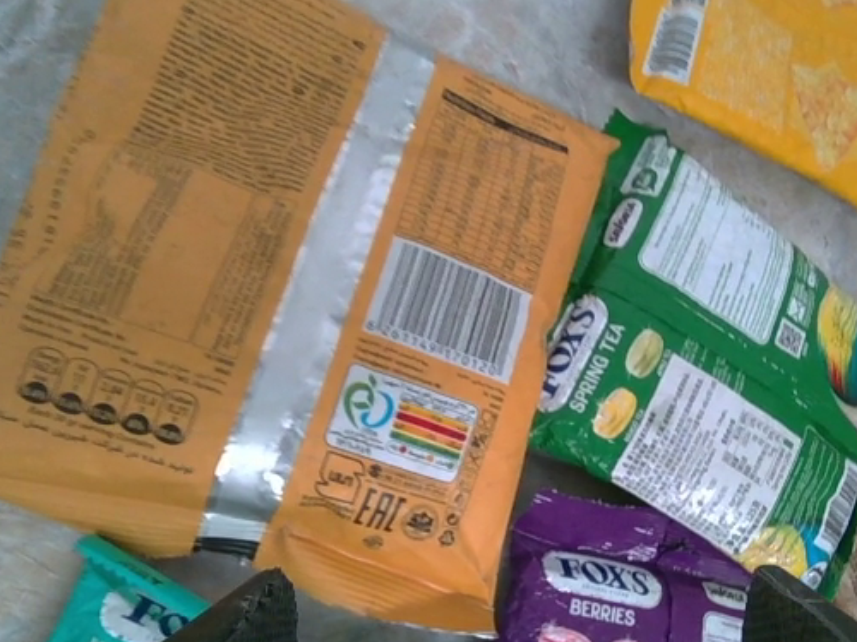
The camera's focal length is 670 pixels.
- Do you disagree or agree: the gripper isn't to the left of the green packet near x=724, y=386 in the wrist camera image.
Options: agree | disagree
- disagree
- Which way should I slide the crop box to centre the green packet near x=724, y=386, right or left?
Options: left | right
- right
